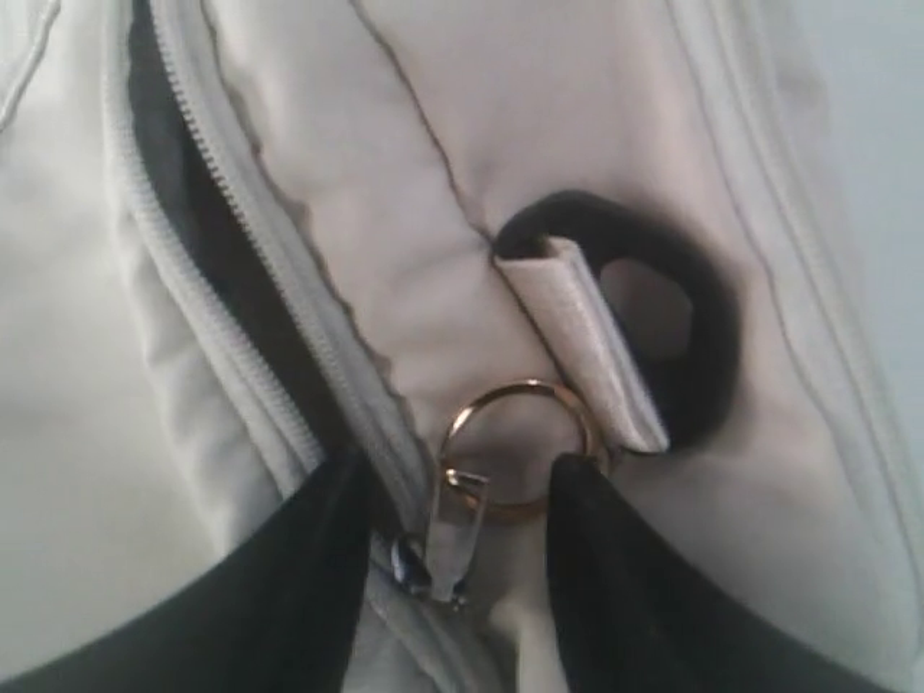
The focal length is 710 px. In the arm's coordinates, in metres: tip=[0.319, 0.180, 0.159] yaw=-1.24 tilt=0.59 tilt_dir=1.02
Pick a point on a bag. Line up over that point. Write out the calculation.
Bag: pixel (428, 241)
Where the gripper would land: (458, 504)
Gap right in the picture: about -0.002 m
Gap up in the picture: about 0.044 m
Picture right, in the arm's axes = (cos(yaw), sin(yaw)) = (cos(-1.24), sin(-1.24)) = (0.325, -0.946)
Picture up, in the arm's axes = (-sin(yaw), cos(yaw)) = (0.946, 0.325)
Move = gap right * picture right + gap up * picture up = -0.002 * (0.325, -0.946) + 0.044 * (0.946, 0.325) = (0.041, 0.016) m
Target = tip + move = (0.319, 0.180) + (0.041, 0.016) = (0.360, 0.196) m
Length of the move = sqrt(0.041^2 + 0.016^2) = 0.044 m
Lined up before the move (within 0.02 m)? 0.044 >= 0.02, so no
